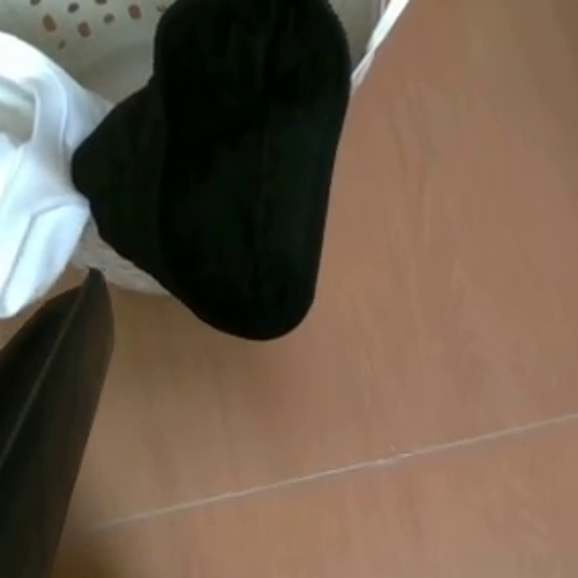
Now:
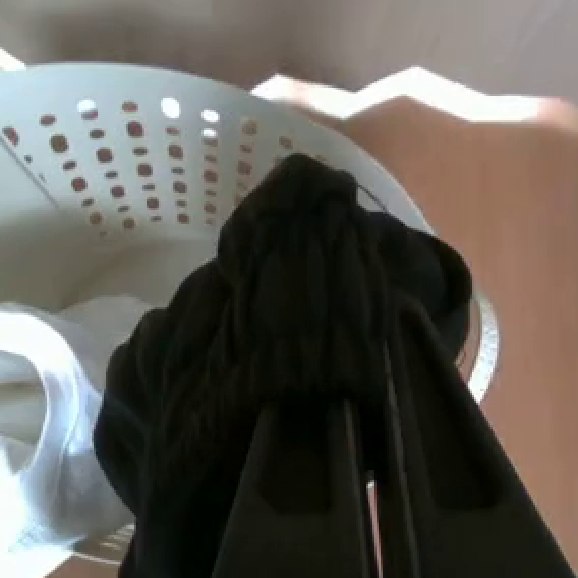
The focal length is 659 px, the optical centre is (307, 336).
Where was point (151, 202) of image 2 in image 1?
out of view
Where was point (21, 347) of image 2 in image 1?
out of view
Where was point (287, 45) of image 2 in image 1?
out of view
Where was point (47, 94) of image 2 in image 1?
out of view
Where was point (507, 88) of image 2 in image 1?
out of view
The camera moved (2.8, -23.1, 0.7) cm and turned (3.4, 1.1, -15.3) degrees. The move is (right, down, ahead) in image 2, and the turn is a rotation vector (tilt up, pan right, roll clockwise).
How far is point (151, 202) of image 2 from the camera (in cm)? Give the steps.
In image 1: out of view, so can't triangulate
Depth ≈ 71.3 cm
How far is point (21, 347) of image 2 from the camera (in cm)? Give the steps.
In image 1: out of view, so can't triangulate
Depth ≈ 46.3 cm
